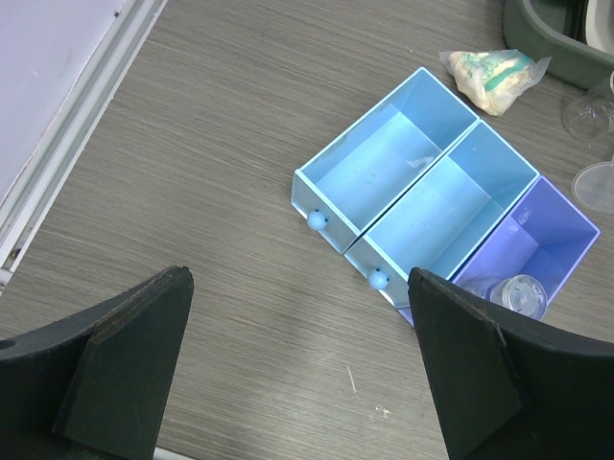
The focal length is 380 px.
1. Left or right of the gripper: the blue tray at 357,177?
right
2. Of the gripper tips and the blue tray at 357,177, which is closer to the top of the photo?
the blue tray at 357,177
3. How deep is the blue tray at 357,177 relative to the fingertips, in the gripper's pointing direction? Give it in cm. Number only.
20.9
